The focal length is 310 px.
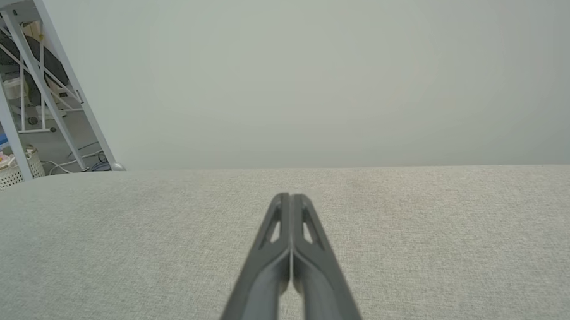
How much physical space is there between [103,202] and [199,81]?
13.47 inches

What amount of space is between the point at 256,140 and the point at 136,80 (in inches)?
12.25

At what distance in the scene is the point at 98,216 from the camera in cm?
40.7

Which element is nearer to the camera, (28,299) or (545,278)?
(545,278)

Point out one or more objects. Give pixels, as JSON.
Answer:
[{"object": "laundry basket", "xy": [6, 178]}]

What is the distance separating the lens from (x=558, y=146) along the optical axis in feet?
1.86

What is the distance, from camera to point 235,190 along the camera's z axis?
42.2 cm

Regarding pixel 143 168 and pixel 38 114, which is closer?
pixel 143 168

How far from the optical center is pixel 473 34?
51.5 centimetres

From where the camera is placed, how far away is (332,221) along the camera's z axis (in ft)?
1.10

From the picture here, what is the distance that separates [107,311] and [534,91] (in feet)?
2.29

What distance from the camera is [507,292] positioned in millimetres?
237

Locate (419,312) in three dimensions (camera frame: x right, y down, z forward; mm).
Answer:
(102, 116, 231)

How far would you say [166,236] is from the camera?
0.35 meters

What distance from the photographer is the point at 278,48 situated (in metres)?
0.60

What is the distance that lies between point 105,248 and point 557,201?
501 millimetres

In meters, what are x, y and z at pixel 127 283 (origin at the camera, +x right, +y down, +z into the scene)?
(-0.153, 0.120, 0.292)

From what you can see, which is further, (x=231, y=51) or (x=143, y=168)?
(x=143, y=168)
